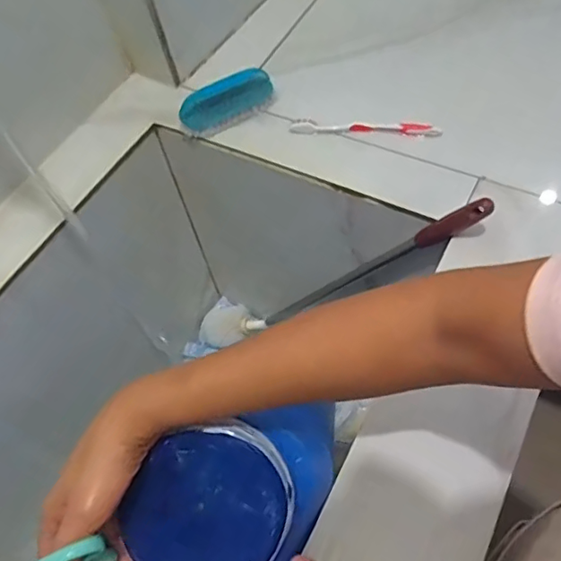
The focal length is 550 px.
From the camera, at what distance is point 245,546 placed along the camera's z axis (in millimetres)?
382

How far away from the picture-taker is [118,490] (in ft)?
1.142

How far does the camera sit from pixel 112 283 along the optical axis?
0.717 m

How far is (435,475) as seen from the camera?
1.492ft

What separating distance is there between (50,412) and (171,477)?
0.335m

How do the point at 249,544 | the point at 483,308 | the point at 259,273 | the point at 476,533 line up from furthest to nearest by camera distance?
the point at 259,273 → the point at 476,533 → the point at 249,544 → the point at 483,308

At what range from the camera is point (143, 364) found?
2.279ft

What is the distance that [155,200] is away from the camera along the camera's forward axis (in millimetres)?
922

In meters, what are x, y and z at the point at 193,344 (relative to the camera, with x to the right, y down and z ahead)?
(-0.150, 0.113, 0.964)

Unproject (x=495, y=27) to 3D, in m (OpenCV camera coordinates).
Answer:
(0.302, -0.354, 0.768)

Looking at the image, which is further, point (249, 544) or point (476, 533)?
point (476, 533)

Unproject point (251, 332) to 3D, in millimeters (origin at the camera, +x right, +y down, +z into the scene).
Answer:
(-48, 89, 942)

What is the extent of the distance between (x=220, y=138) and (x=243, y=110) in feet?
0.158

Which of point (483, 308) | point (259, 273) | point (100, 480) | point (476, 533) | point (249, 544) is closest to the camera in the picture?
point (483, 308)

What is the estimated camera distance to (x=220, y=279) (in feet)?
3.214

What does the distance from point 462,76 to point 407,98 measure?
0.303 ft

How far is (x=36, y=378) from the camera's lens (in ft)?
2.127

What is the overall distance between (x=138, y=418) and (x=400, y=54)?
700 millimetres

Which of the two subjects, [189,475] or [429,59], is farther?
[429,59]

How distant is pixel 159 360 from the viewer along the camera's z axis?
0.703 m

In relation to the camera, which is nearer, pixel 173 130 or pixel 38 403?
pixel 38 403

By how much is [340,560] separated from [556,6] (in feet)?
2.449

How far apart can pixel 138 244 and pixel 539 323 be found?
0.777 meters
